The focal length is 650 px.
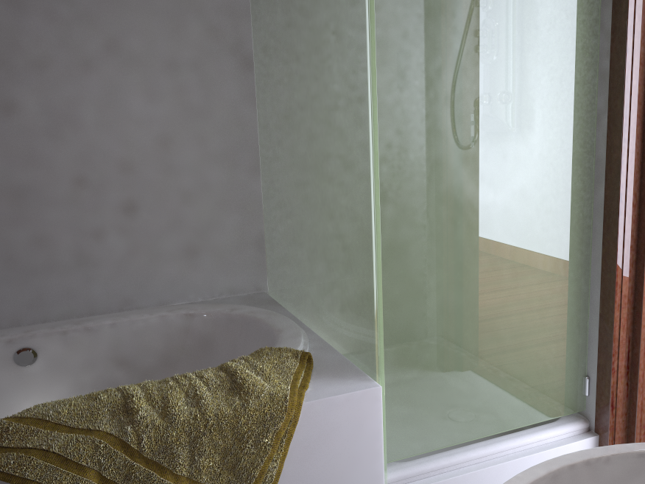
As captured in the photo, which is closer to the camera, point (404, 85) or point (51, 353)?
point (404, 85)

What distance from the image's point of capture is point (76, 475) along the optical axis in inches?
55.4

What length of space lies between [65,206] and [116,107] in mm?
398

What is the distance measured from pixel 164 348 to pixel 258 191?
0.70 metres

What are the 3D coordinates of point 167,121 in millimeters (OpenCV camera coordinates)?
(-571, -442, 2412)

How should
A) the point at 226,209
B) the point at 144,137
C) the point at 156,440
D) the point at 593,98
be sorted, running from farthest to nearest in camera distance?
1. the point at 226,209
2. the point at 144,137
3. the point at 593,98
4. the point at 156,440

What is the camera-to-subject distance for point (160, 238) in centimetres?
247

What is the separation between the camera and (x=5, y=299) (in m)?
2.31

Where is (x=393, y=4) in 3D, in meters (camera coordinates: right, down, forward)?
(0.18, -0.59, 1.61)

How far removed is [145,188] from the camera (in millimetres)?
2423

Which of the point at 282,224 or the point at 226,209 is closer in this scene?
the point at 282,224

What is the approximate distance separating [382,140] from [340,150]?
0.62ft

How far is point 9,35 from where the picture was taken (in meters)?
2.18

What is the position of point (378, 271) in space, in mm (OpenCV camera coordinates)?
(145, 76, 1682)

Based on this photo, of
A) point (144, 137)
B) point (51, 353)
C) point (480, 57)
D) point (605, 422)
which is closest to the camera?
point (480, 57)

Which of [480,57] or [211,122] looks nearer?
[480,57]

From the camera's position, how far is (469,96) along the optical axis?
173 cm

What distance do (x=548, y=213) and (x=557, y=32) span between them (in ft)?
1.67

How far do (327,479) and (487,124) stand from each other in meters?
1.04

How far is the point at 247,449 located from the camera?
5.12 ft

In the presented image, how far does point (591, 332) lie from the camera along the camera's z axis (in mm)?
2028

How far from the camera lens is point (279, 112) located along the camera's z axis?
227 cm

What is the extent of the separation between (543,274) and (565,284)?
0.31ft
